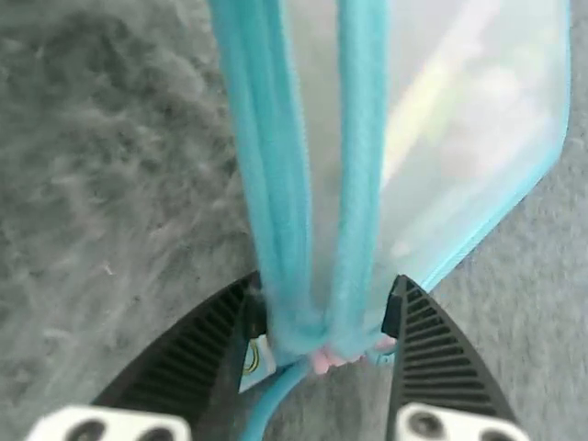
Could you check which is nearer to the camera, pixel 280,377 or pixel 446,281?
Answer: Pixel 280,377 is closer.
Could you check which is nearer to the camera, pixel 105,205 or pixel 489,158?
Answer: Pixel 105,205 is closer.
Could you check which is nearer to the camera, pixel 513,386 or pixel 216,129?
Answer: Pixel 216,129 is closer.
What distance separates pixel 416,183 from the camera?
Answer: 18.4 centimetres, roughly.
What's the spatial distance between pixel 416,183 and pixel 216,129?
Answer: My estimate is 9.2 centimetres.
